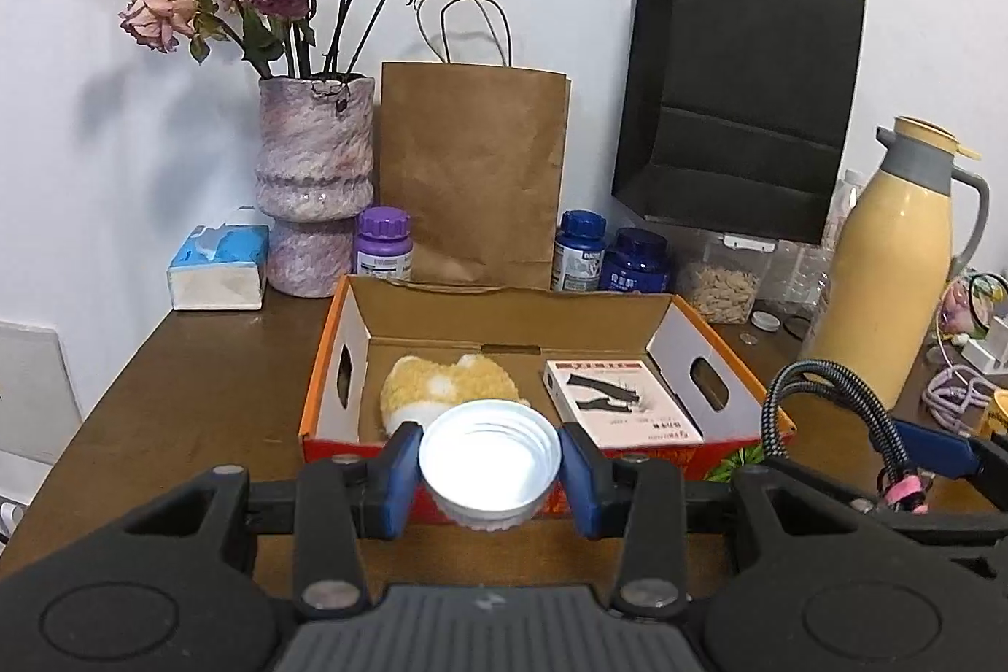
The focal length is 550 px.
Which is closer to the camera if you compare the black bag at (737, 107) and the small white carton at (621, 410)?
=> the small white carton
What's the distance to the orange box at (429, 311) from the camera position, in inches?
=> 19.8 inches
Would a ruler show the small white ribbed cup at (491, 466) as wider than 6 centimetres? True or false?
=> false
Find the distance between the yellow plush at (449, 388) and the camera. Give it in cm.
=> 36.8 centimetres
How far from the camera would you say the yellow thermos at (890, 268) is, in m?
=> 0.436 metres
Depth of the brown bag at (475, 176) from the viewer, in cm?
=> 57.3 centimetres
